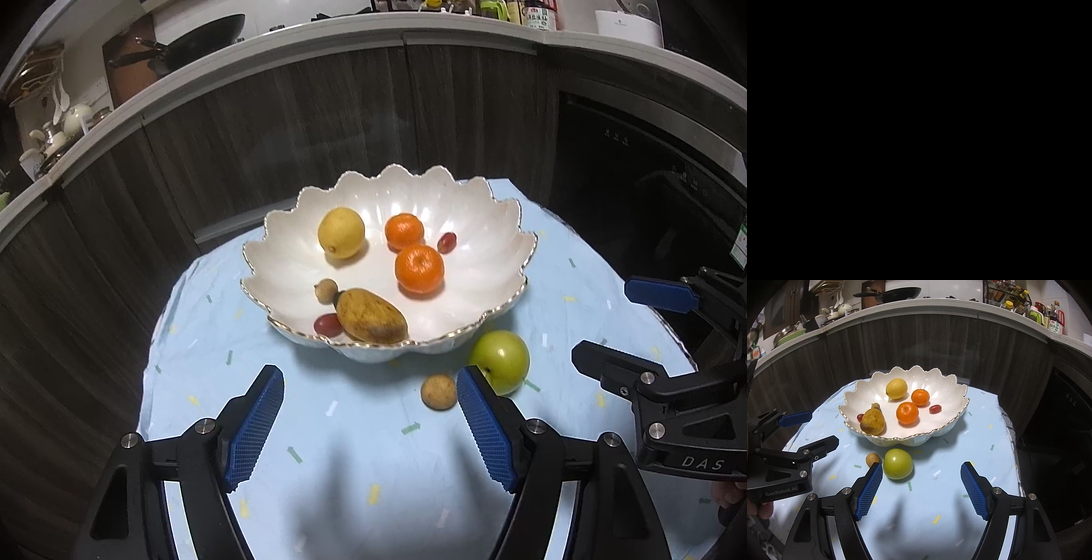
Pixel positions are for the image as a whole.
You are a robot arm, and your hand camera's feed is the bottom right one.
Q: which one closer to camera, pixel (968, 367) or pixel (1013, 523)? Reply in plain English.
A: Pixel (1013, 523) is nearer the lens.
Q: which one closer to camera, pixel (907, 347) or pixel (896, 371)? Reply in plain English.
A: Pixel (896, 371) is nearer the lens.
Q: which one closer to camera, pixel (817, 452) or pixel (971, 383)? Reply in plain English.
A: Pixel (817, 452) is nearer the lens.
